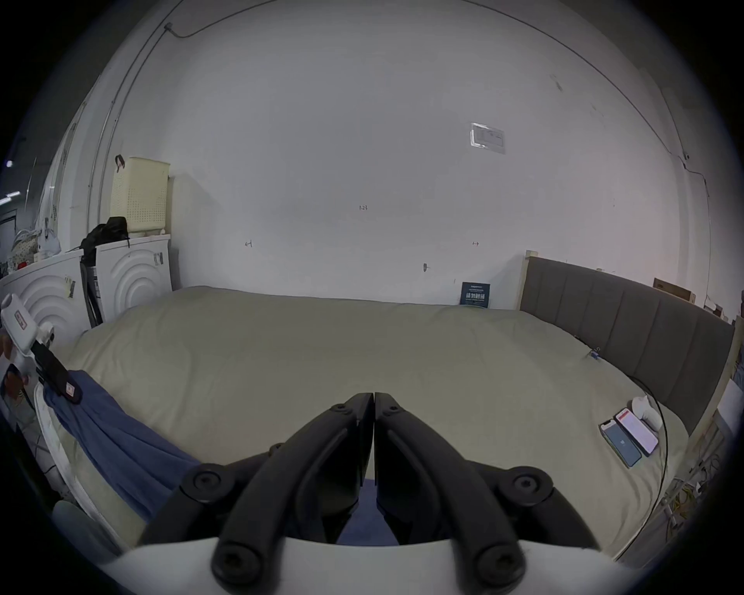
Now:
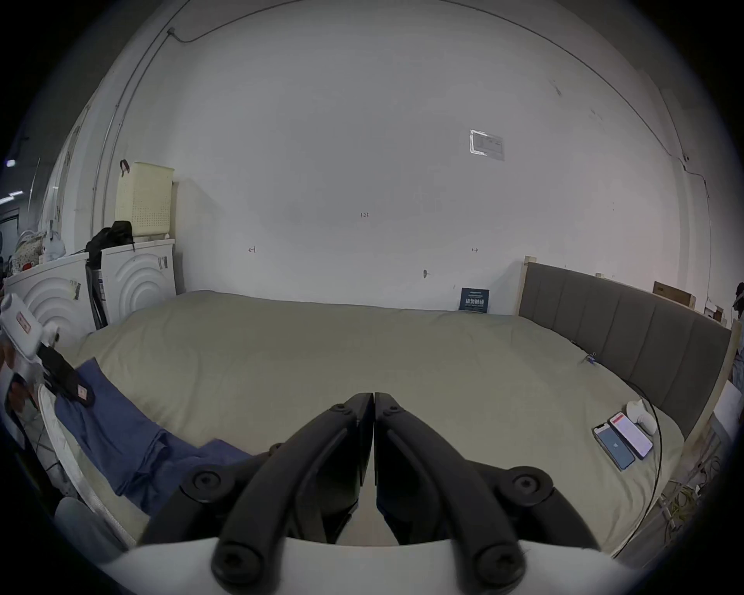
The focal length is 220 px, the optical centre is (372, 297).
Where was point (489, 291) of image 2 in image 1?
[490, 285]
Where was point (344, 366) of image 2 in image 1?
[342, 362]
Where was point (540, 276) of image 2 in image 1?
[542, 271]
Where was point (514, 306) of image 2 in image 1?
[516, 301]
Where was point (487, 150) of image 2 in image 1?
[487, 142]
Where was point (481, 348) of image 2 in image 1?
[484, 343]
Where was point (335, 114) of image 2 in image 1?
[333, 106]
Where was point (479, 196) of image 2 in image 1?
[479, 190]
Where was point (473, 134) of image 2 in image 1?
[474, 127]
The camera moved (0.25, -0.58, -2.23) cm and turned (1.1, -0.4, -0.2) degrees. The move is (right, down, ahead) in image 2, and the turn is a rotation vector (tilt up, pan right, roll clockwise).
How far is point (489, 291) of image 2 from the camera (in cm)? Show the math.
Same point in image 1: (490, 285)
Lens distortion: too large to triangulate
Estimated depth ≈ 114.9 cm
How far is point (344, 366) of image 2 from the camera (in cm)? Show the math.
Same point in image 1: (342, 362)
Lens distortion: small
Corrected for the turn = (342, 362) rotated by (-1.1, 0.4, 0.2) degrees = (343, 366)
Shift in x = 343 - 344 = -1 px, too small to triangulate
Estimated depth ≈ 54.6 cm
